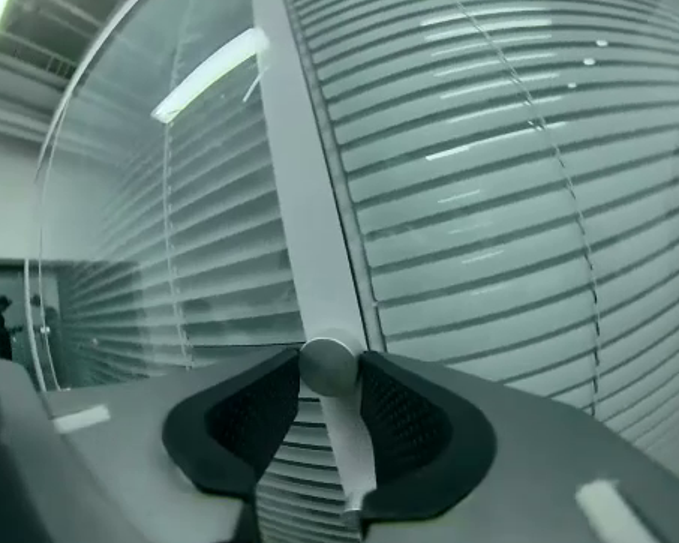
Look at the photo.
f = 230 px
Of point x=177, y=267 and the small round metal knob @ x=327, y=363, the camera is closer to the small round metal knob @ x=327, y=363.
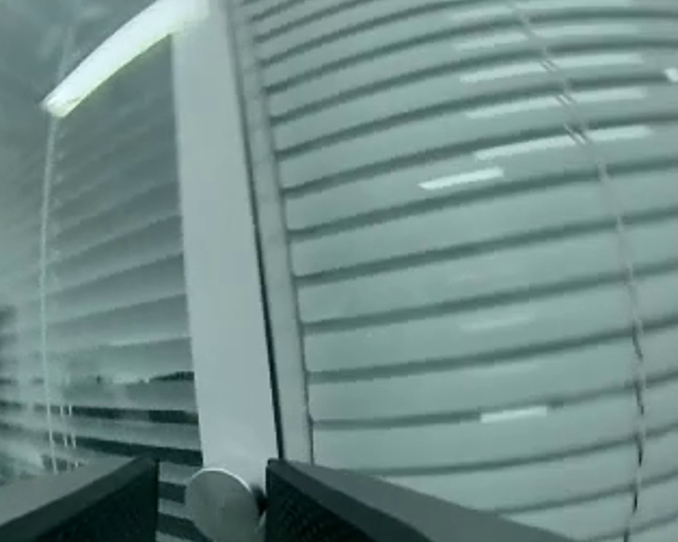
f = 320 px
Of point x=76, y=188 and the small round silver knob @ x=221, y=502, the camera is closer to the small round silver knob @ x=221, y=502.
